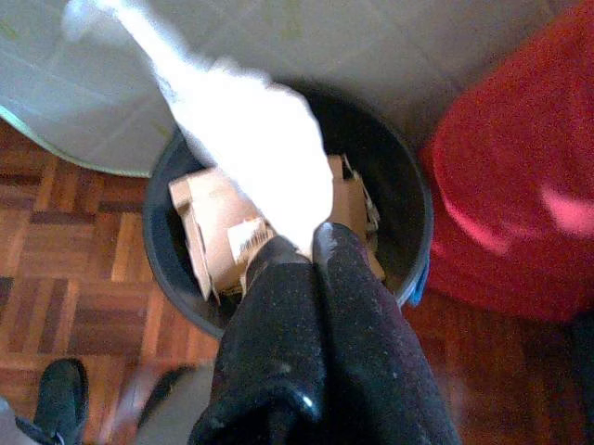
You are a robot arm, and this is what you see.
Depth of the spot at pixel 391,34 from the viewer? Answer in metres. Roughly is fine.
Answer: 0.37 metres from the camera.
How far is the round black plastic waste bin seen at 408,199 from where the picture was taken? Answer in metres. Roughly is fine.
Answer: About 0.43 metres from the camera.
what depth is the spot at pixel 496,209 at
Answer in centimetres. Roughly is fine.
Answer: Somewhere near 36 centimetres.
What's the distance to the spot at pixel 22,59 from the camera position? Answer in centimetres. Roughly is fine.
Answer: Roughly 42 centimetres.
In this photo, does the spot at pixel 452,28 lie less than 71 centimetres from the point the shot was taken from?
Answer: Yep
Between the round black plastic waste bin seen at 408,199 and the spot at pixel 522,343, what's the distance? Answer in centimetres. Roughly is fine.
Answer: They're about 42 centimetres apart.
